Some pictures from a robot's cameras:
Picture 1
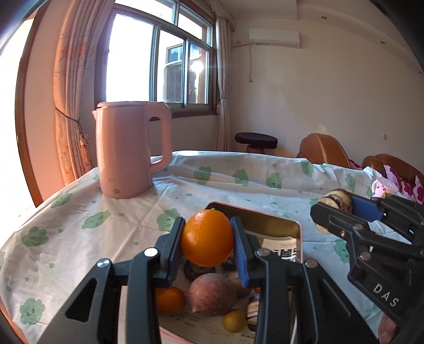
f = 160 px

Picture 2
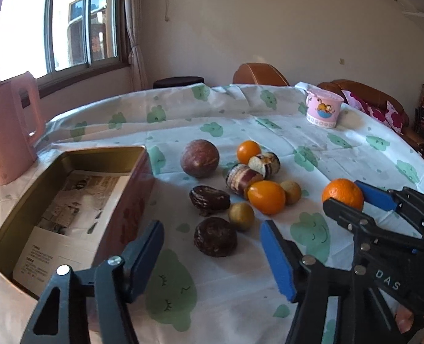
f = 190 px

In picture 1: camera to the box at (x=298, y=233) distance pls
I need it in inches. Around 7.9 inches
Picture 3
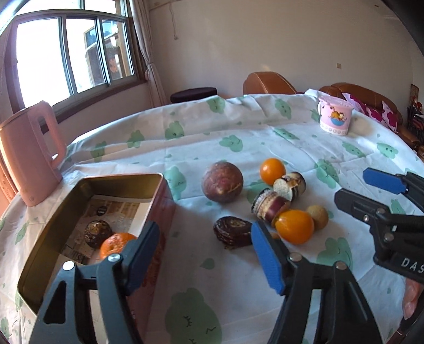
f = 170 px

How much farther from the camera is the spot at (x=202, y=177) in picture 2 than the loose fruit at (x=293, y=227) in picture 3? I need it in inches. 4.1 inches
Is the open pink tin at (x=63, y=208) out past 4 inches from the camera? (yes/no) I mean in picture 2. Yes
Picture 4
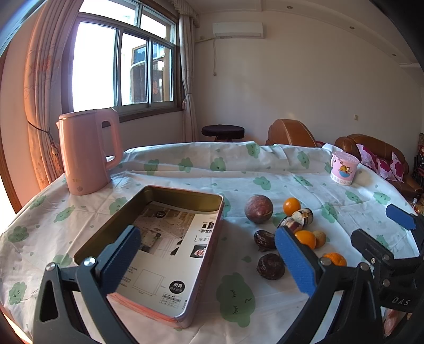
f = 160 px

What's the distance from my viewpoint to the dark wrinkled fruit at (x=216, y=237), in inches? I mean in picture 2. Around 5.6 inches
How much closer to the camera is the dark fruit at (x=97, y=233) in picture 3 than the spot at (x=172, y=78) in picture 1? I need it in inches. 51.1 inches
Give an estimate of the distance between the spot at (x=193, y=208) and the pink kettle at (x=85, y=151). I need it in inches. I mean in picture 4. Around 12.0 inches
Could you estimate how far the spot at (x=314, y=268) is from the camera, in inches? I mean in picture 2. Around 2.5 inches
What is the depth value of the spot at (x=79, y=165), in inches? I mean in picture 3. Around 12.1 inches
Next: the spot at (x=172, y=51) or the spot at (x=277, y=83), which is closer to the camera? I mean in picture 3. The spot at (x=277, y=83)
